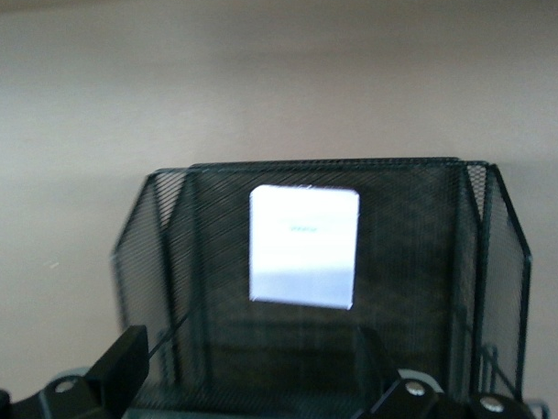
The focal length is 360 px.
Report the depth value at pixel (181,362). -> I'd estimate 12.8 in.
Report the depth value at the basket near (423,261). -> I'd estimate 12.6 in.
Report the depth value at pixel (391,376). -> I'd estimate 4.5 in.
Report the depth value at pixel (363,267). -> I'd estimate 13.0 in.
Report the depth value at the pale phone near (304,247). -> I'd estimate 9.8 in.
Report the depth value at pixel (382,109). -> I'd estimate 12.0 in.
